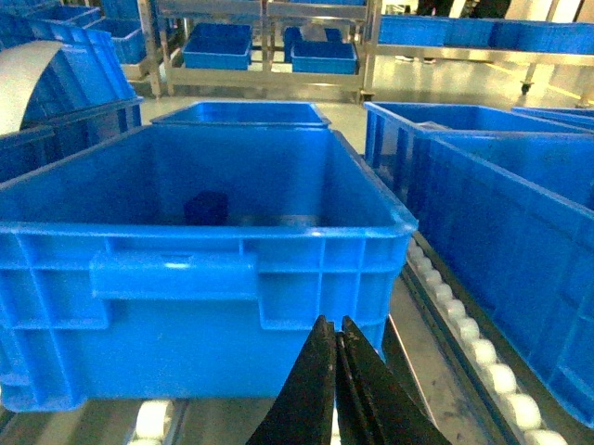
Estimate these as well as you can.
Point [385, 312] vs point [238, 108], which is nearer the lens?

It looks like point [385, 312] is nearer.

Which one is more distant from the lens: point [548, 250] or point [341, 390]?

Point [548, 250], by depth.

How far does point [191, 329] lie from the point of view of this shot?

Close to 274 mm.

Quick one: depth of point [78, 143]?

Point [78, 143] sits about 717 mm away.

